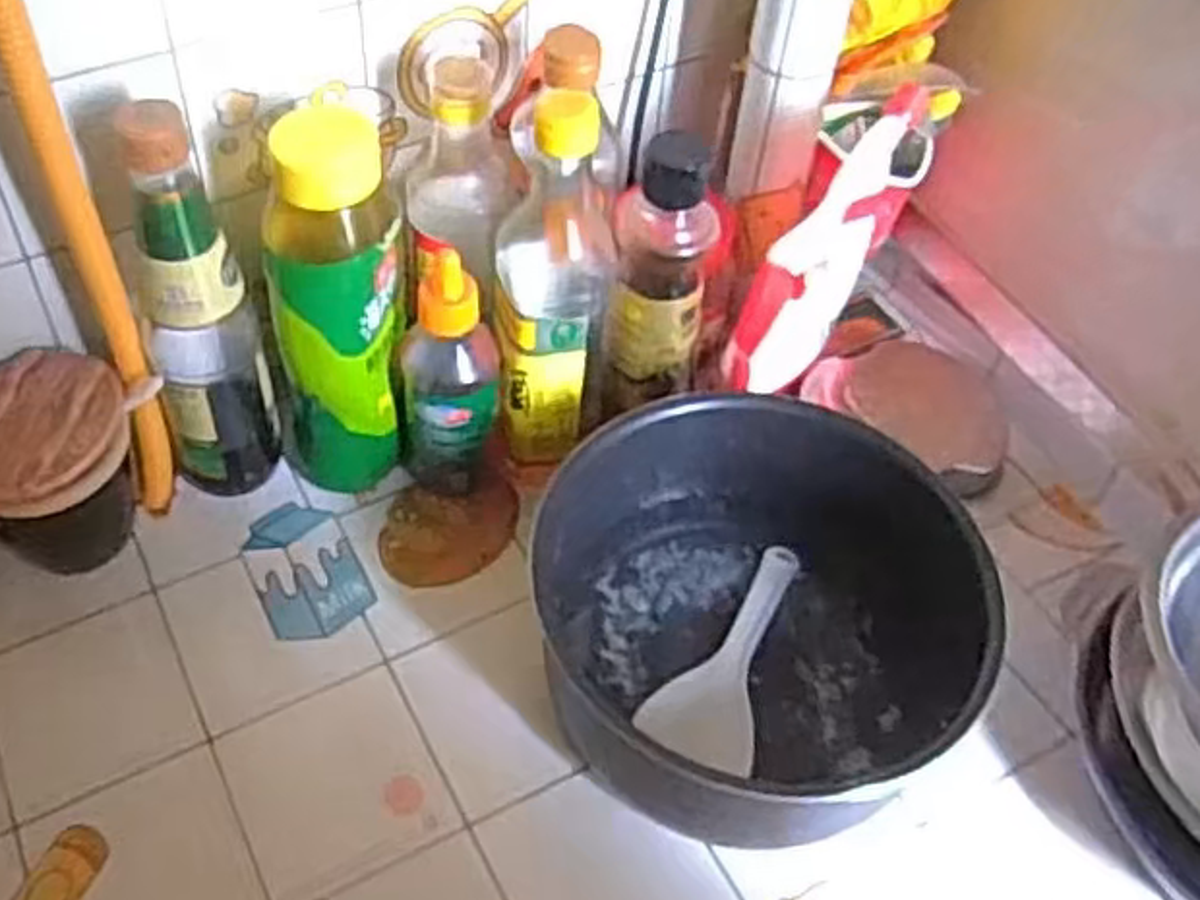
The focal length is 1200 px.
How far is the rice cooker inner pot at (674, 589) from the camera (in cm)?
61.1
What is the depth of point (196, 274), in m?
0.61
